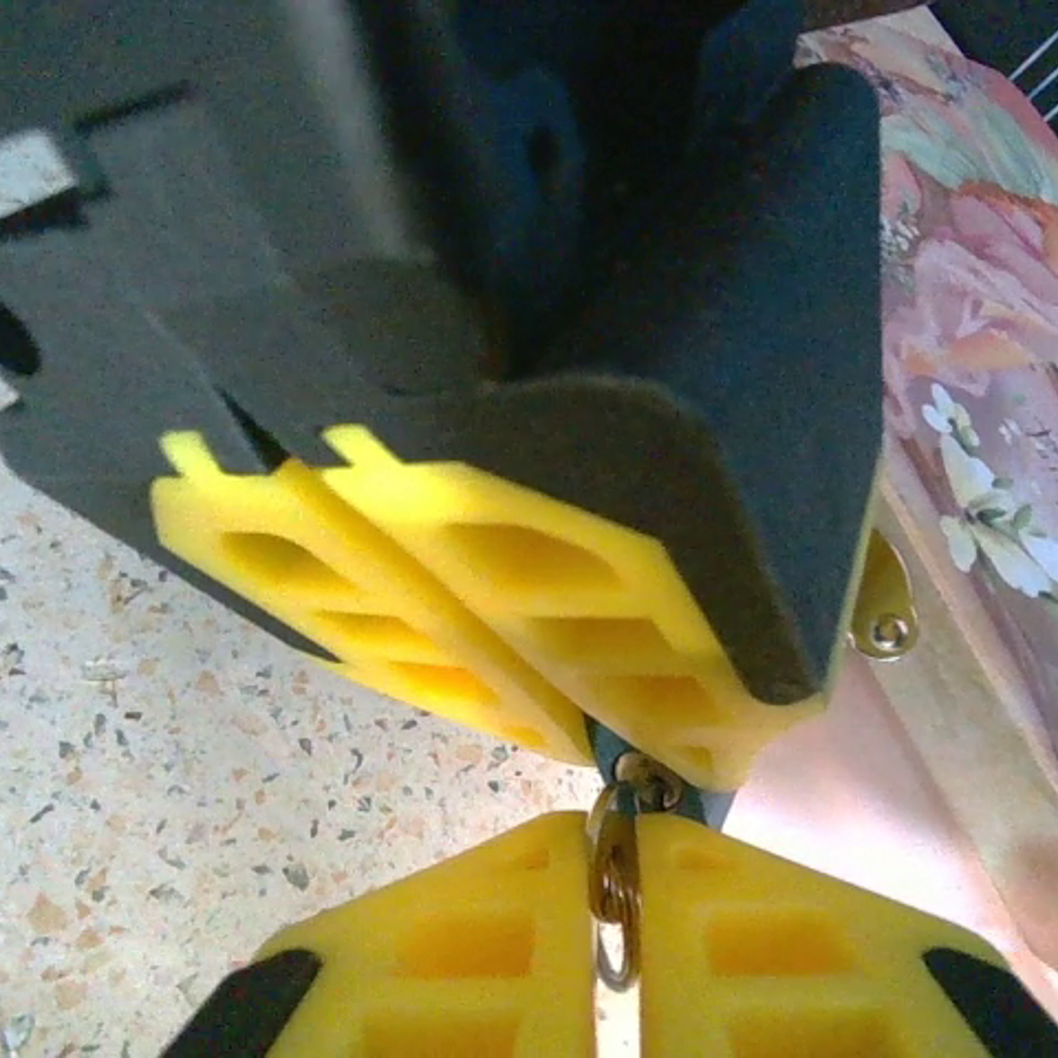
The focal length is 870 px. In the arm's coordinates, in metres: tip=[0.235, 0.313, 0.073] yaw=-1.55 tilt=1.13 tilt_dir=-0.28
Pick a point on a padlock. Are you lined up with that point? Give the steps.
Padlock: at (693, 801)
Spot straight below the gripper: (615, 858)
Offset right in the picture ≈ 0.006 m
Offset up in the picture ≈ 0.006 m
Picture right, in the arm's axes = (cos(yaw), sin(yaw)) = (cos(-1.55), sin(-1.55)) = (0.021, -1.000)
Picture up, in the arm's axes = (-sin(yaw), cos(yaw)) = (1.000, 0.021)
Move = offset right × picture right + offset up × picture up = 0.006 × (0.021, -1.000) + 0.006 × (1.000, 0.021) = (0.006, -0.006) m
Goal = tip + move = (0.235, 0.313) + (0.006, -0.006) = (0.241, 0.307) m
Distance to move = √(0.006² + (-0.006)²) = 0.008 m
Lined up (within 0.02 m)? 0.008 < 0.02, so yes
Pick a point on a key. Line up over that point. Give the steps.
Key: at (616, 880)
Spot straight below the gripper: (615, 858)
Offset right in the picture ≈ -0.009 m
Offset up in the picture ≈ -0.006 m
Picture right, in the arm's axes = (cos(yaw), sin(yaw)) = (cos(-1.55), sin(-1.55)) = (0.021, -1.000)
Picture up, in the arm's axes = (-sin(yaw), cos(yaw)) = (1.000, 0.021)
Move = offset right × picture right + offset up × picture up = -0.009 × (0.021, -1.000) + (-0.006) × (1.000, 0.021) = (-0.006, 0.009) m
Goal = tip + move = (0.235, 0.313) + (-0.006, 0.009) = (0.229, 0.322) m
Distance to move = √((-0.006)² + 0.009²) = 0.011 m
Lined up before the move (within 0.02 m)? 0.011 < 0.02, so yes
